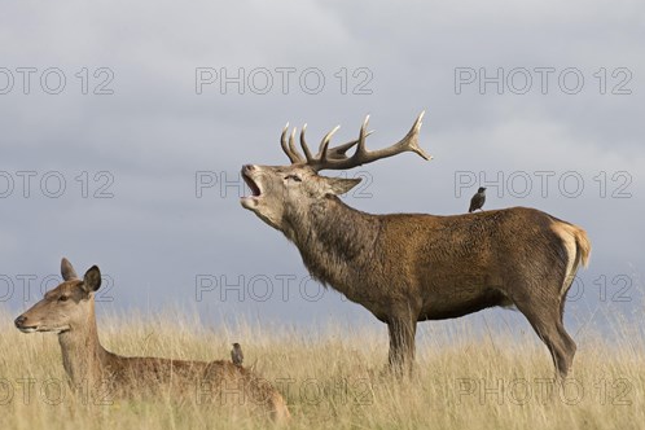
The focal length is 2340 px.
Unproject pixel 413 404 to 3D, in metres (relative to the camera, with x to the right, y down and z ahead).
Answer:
(0.71, 1.47, 18.15)

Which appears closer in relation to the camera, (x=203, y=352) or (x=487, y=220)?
(x=487, y=220)

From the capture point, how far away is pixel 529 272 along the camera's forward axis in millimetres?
20624

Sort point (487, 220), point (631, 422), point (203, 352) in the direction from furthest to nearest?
point (203, 352) → point (487, 220) → point (631, 422)

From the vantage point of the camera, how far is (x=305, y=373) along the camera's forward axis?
924 inches

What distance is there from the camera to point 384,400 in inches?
725

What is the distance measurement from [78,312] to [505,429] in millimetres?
3954

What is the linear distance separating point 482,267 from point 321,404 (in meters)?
2.12

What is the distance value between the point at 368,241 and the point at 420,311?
0.95m

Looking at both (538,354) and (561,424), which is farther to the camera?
(538,354)

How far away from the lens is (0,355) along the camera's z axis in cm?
2454

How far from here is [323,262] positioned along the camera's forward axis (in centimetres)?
2247

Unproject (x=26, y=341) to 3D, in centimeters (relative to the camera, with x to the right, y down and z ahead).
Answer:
(-345, 147, 2722)

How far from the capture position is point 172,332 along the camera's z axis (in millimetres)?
28528

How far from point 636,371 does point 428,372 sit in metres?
2.85

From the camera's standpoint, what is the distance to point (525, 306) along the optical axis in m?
20.7

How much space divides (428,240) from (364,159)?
2.25m

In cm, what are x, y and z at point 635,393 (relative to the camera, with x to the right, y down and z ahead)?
(246, 140, 1836)

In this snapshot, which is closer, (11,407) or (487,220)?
(11,407)

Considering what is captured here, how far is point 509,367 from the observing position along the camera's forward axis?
23934mm

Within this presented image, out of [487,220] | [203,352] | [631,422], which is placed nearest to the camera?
[631,422]

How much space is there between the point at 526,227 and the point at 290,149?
12.5ft

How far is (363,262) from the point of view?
21.9 m
